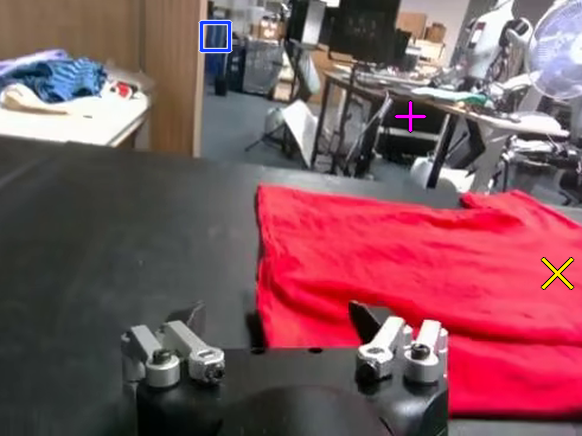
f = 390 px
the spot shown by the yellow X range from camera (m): 0.453
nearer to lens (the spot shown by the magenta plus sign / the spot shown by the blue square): spot shown by the magenta plus sign
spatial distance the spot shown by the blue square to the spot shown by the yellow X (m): 7.306
